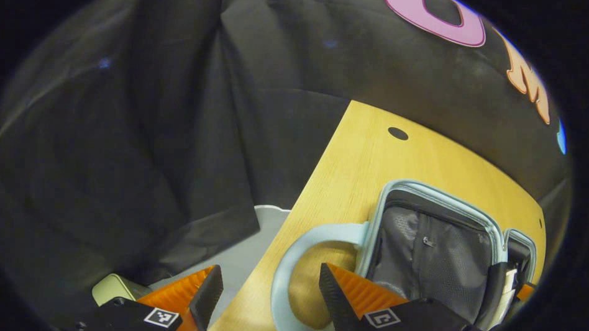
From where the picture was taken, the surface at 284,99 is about 0.581 m away.
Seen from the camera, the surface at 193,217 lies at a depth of 0.606 m.
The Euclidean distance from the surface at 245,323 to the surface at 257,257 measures 0.687 m.
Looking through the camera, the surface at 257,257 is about 0.746 m away.
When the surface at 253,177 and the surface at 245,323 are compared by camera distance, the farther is the surface at 253,177.
